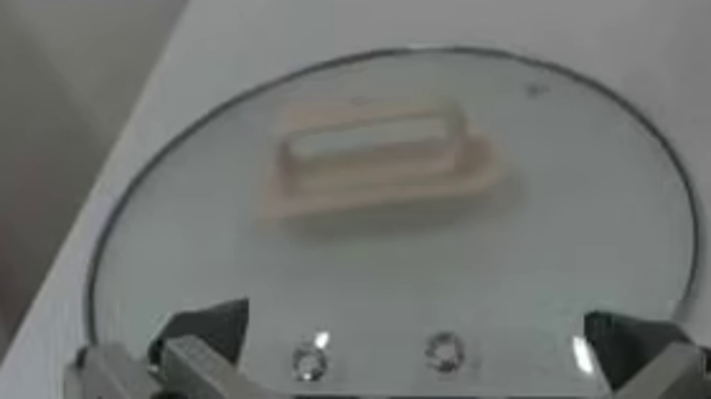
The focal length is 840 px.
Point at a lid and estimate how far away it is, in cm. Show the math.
Location: (430, 199)
Edges: (107, 222), (697, 222)
Apparent size = 697 - 107 = 590 px
True size: about 28.2 cm
Distance = focal length * true size / apparent size = 840 * 28.2 / 590 = 40.1 cm
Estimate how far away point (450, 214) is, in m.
0.390
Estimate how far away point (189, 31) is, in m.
0.581
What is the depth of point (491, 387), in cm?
31.3
